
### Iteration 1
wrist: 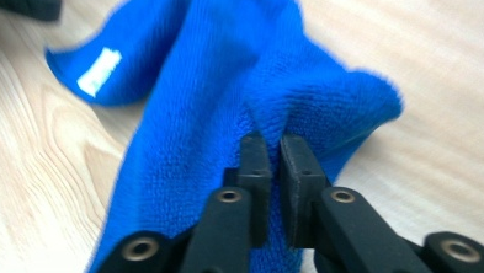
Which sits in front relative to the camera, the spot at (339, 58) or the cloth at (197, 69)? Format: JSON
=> {"answer": "cloth at (197, 69)"}

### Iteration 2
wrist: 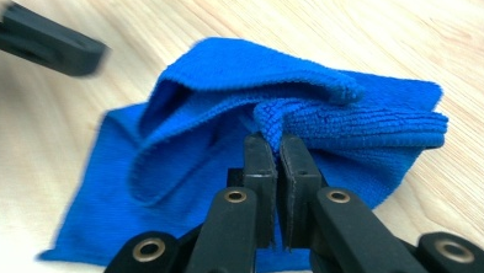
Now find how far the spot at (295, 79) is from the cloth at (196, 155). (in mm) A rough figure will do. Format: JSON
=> {"answer_mm": 80}
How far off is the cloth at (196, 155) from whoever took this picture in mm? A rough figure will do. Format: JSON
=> {"answer_mm": 154}

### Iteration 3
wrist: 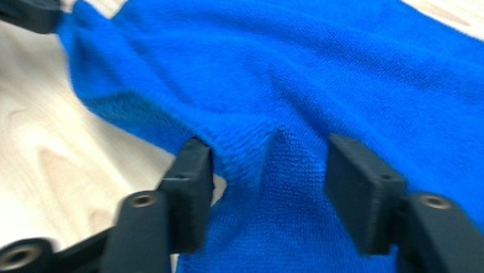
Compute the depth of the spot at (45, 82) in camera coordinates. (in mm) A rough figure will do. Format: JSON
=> {"answer_mm": 191}
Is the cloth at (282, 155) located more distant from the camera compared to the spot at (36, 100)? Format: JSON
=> {"answer": false}
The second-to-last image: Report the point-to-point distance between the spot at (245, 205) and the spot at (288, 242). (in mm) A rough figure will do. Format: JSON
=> {"answer_mm": 22}
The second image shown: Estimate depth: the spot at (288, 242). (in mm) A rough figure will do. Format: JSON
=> {"answer_mm": 77}
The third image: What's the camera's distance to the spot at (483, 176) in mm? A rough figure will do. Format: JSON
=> {"answer_mm": 134}
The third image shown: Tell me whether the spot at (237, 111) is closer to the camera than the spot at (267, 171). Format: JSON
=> {"answer": false}
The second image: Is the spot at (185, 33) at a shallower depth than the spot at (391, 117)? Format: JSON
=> {"answer": false}
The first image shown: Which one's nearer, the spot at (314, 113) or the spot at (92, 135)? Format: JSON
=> {"answer": "spot at (314, 113)"}
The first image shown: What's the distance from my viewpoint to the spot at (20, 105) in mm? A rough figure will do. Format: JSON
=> {"answer_mm": 189}
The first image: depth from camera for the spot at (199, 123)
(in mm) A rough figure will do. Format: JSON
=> {"answer_mm": 125}
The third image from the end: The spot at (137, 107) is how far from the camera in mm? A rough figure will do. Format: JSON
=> {"answer_mm": 171}
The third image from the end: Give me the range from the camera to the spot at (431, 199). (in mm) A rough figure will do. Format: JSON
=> {"answer_mm": 118}
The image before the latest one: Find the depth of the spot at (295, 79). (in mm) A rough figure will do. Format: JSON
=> {"answer_mm": 96}
